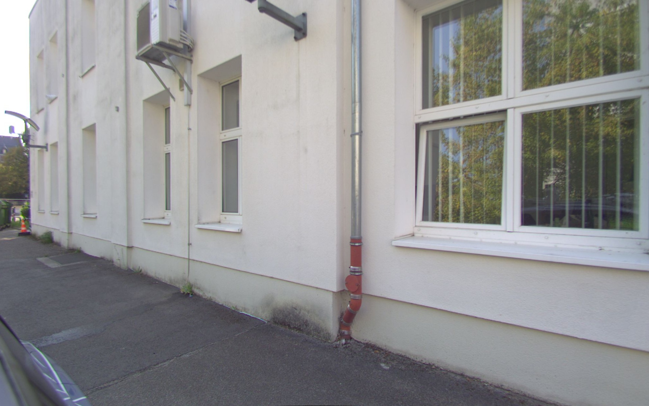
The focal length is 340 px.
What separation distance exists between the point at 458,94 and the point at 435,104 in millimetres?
218

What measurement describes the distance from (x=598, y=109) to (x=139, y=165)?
6979mm

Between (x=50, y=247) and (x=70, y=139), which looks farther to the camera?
(x=70, y=139)

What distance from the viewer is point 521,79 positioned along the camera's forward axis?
2836 mm

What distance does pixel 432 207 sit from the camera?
3352mm

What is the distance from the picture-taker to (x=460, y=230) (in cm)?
315

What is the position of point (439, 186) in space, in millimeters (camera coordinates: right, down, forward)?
(1259, -152, 3533)

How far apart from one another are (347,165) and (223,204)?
2.67m

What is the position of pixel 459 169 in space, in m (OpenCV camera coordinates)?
(1.41, -0.32, 3.40)

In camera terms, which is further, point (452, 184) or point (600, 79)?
point (452, 184)

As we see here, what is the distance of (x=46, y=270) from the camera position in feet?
21.1

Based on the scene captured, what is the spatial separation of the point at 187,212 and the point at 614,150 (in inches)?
207

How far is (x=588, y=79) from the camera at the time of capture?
8.34 feet

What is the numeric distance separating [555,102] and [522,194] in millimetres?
761

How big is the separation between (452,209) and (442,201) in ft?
0.87

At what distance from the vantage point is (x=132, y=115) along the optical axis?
22.5ft

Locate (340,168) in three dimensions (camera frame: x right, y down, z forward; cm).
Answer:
(21, -33, 345)

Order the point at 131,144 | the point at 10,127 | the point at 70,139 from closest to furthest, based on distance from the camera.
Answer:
the point at 131,144 → the point at 70,139 → the point at 10,127

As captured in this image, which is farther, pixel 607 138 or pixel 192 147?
pixel 192 147

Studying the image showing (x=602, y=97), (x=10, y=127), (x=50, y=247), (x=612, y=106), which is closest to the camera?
(x=602, y=97)

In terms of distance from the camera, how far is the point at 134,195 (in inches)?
270

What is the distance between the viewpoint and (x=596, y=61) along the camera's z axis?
2.51 m

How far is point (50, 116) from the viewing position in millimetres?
11308
